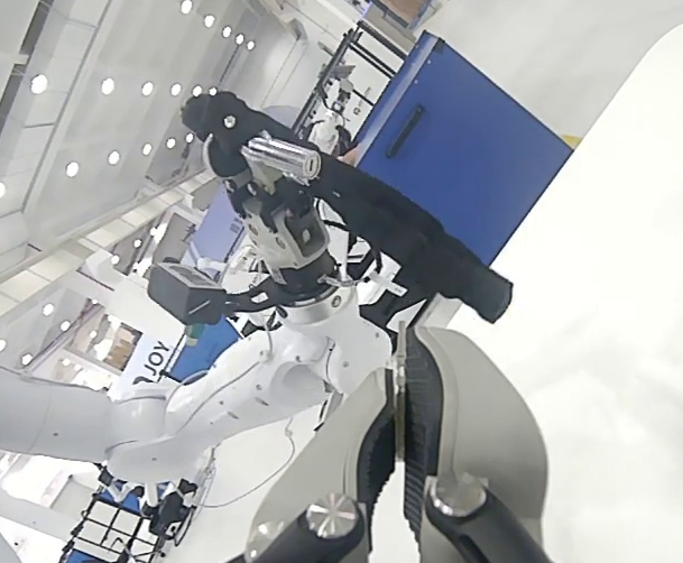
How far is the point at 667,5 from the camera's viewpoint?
7.619 ft

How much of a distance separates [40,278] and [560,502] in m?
6.410

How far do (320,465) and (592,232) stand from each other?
627mm

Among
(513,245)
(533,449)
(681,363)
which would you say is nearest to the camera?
(533,449)

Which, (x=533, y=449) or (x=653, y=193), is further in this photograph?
(x=653, y=193)

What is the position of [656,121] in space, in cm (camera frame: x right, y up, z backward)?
(37.6, 19.1, -65.1)

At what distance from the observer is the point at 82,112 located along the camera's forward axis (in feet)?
19.991

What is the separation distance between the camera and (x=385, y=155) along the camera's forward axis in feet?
4.623

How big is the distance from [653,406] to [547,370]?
0.154 meters

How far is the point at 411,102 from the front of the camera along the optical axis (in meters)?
1.377

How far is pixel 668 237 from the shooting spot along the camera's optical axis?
0.513 metres

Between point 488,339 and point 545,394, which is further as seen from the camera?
point 488,339

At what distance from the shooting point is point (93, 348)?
596.7 cm

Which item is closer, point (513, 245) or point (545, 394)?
point (545, 394)

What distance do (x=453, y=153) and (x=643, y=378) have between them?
1.063 metres

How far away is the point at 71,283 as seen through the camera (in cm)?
597.6

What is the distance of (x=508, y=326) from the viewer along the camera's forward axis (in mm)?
681

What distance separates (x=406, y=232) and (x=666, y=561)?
0.929 feet

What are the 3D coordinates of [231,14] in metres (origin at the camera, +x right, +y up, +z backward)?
(-1.237, 3.017, -6.610)

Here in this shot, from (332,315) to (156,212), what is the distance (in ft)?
20.149

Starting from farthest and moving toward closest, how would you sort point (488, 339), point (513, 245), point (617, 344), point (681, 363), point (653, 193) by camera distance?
point (513, 245), point (488, 339), point (653, 193), point (617, 344), point (681, 363)

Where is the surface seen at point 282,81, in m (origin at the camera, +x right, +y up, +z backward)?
(-0.684, 2.327, -6.743)

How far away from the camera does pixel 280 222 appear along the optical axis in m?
0.440
